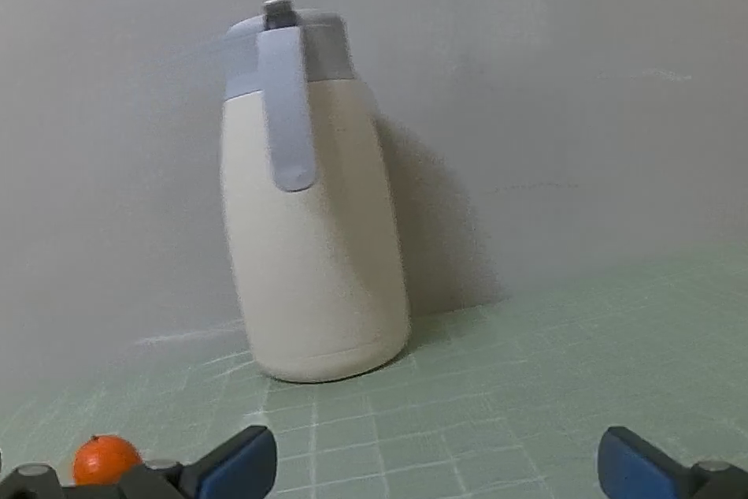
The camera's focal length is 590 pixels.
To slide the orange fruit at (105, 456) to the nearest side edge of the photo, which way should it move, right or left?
left
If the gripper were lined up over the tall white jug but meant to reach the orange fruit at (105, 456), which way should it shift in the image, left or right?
left
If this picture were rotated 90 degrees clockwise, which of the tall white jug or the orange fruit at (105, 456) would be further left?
the orange fruit
